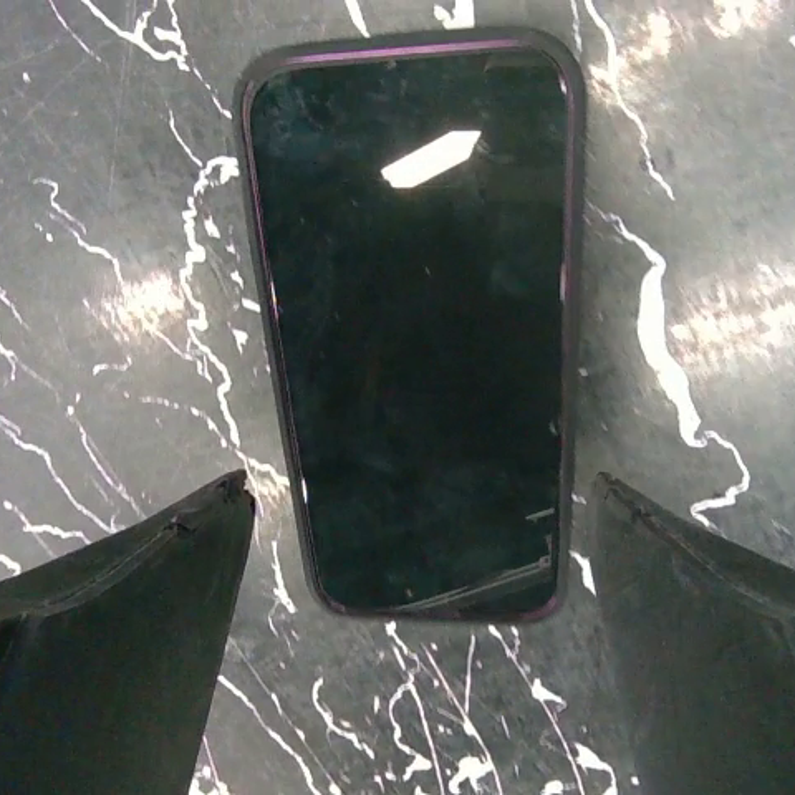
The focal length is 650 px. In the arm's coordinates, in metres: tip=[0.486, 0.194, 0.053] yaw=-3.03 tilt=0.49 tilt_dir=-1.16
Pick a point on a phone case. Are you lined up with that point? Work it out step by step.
Phone case: at (482, 40)
Spot straight below the gripper: (430, 448)
Error right in the picture: about 0.010 m
Error up in the picture: about 0.093 m
Picture right, in the arm's axes = (cos(yaw), sin(yaw)) = (cos(-3.03), sin(-3.03)) = (-0.994, -0.111)
Picture up, in the arm's axes = (-sin(yaw), cos(yaw)) = (0.111, -0.994)
Move = error right * picture right + error up * picture up = 0.010 * (-0.994, -0.111) + 0.093 * (0.111, -0.994) = (0.000, -0.094) m
Goal = tip + move = (0.486, 0.194) + (0.000, -0.094) = (0.486, 0.100) m
Distance to move = sqrt(0.000^2 + (-0.094)^2) = 0.094 m
Lined up (within 0.02 m)? 0.094 >= 0.02, so no
